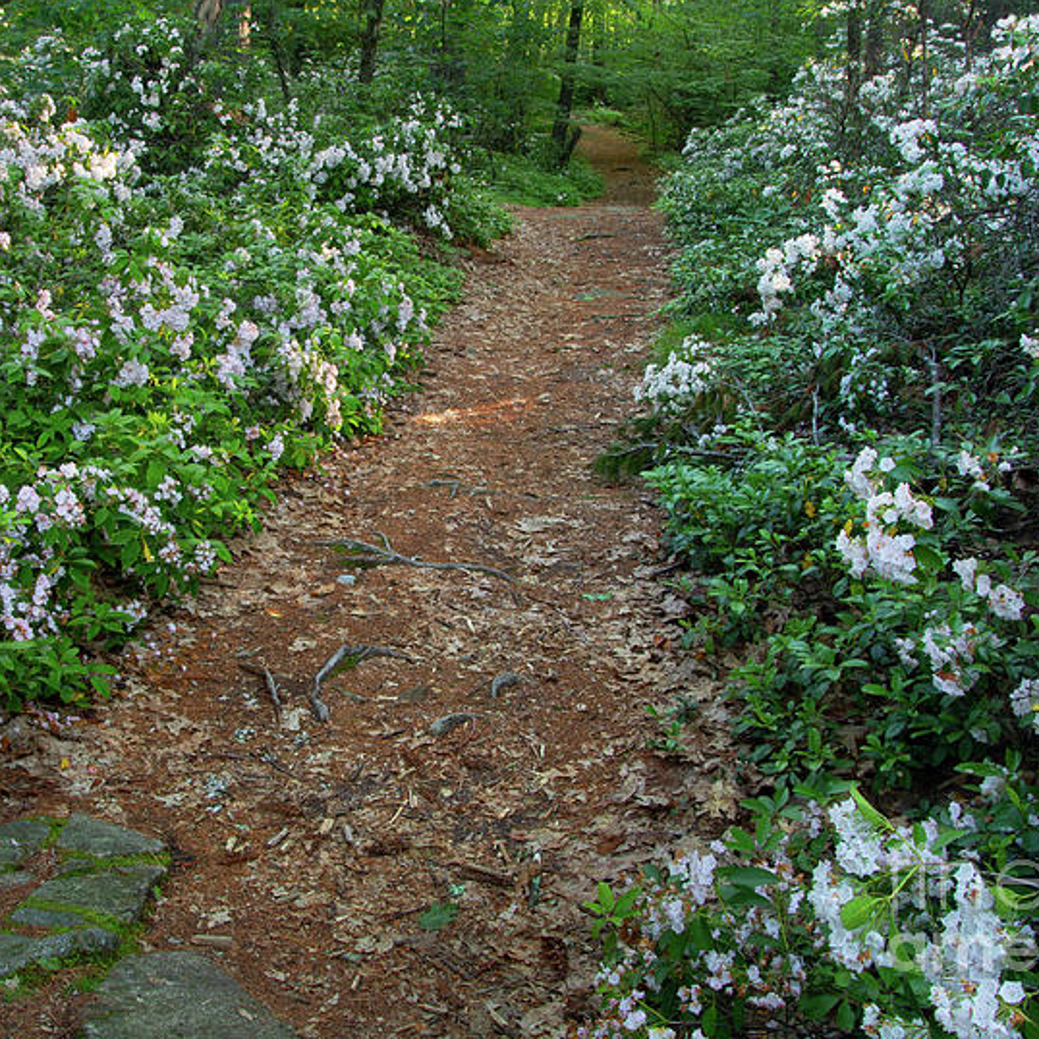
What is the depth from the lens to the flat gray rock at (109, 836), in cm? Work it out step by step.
Opposite edges: (62, 828), (161, 851)
Physical size across the view ≈ 34.3 cm
Size in the image = √((161 − 62)² + (851 − 828)²) = 102 px
Focal length ≈ 1020 px
Depth = focal length × physical size ÷ size in the image = 1020 × 34.3 ÷ 102 = 343.0 cm
